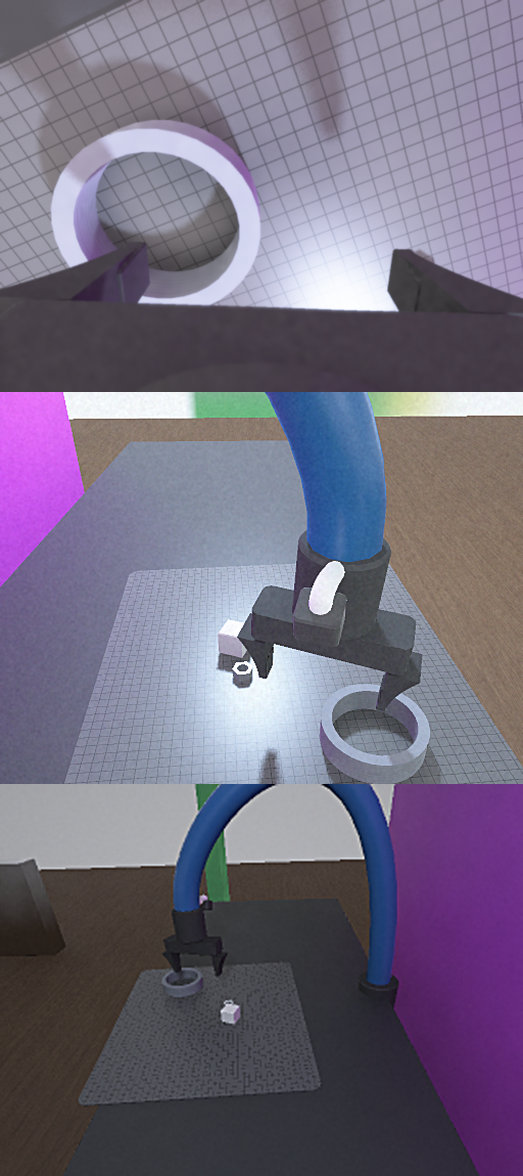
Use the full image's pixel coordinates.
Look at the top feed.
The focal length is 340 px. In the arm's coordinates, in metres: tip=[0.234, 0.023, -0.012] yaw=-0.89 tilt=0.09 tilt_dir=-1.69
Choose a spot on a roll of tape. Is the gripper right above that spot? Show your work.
Roll of tape: at (181, 141)
Going straight down, the gripper lands at: (263, 218)
Error right in the picture: about -0.036 m
Error up in the picture: about 0.047 m
Picture right, in the arm's axes = (cos(yaw), sin(yaw)) = (cos(-0.89), sin(-0.89)) = (0.629, -0.777)
Picture up, in the arm's axes = (-sin(yaw), cos(yaw)) = (0.777, 0.629)
Move = error right * picture right + error up * picture up = -0.036 * (0.629, -0.777) + 0.047 * (0.777, 0.629) = (0.014, 0.058) m
Goal = tip + move = (0.234, 0.023) + (0.014, 0.058) = (0.248, 0.081) m
Length of the move = sqrt(0.014^2 + 0.058^2) = 0.060 m
Lined up (within 0.02 m)? 0.060 >= 0.02, so no
